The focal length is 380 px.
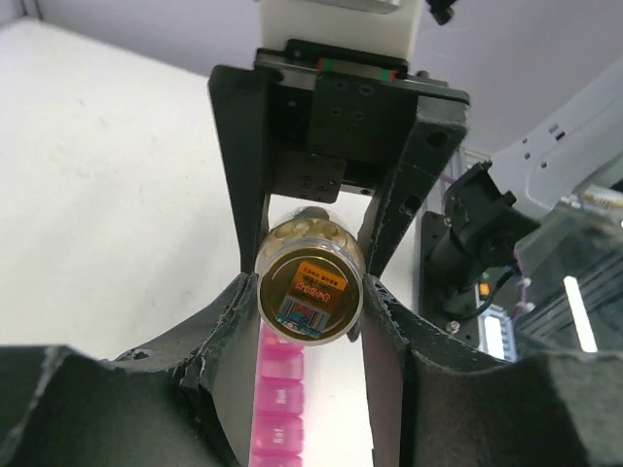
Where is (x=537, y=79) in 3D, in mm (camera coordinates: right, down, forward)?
(345, -241, 576)

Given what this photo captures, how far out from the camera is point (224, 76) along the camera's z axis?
140mm

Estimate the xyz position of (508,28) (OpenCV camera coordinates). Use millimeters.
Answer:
(280, -297, 537)

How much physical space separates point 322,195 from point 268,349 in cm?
14.4

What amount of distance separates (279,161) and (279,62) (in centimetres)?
5.6

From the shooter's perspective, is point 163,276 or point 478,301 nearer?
point 163,276

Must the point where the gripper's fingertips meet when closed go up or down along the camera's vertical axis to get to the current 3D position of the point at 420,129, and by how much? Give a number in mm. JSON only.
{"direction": "up", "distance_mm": 58}

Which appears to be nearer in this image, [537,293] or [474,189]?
[474,189]

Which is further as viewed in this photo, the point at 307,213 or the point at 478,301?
the point at 478,301

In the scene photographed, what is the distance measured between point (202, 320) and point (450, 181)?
572 mm

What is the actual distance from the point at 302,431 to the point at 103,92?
531 mm

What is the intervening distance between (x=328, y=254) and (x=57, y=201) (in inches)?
15.75

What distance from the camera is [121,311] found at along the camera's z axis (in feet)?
1.163

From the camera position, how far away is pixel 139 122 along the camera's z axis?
52.8 cm

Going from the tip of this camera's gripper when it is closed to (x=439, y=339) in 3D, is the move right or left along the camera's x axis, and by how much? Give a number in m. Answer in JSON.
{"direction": "right", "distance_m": 0.027}

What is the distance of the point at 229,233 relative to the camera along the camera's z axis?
1.447ft

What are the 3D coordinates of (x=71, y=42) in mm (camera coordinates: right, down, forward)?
(-390, -316, 612)

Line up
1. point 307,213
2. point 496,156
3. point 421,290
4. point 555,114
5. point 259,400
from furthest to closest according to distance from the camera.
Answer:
point 421,290 → point 496,156 → point 555,114 → point 307,213 → point 259,400

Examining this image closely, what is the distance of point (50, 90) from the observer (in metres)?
0.526

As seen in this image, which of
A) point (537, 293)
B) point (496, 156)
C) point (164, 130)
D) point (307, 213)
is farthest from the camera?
point (537, 293)

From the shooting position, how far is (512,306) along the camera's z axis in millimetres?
473

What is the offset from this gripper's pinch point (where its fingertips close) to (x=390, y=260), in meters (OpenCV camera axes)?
(0.097, 0.010, 0.323)

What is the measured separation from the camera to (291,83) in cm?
15.4

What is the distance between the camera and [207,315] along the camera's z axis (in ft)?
0.339

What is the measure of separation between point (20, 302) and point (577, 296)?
0.727m

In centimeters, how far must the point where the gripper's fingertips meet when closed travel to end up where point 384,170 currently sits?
7.5

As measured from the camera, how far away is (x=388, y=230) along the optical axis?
174mm
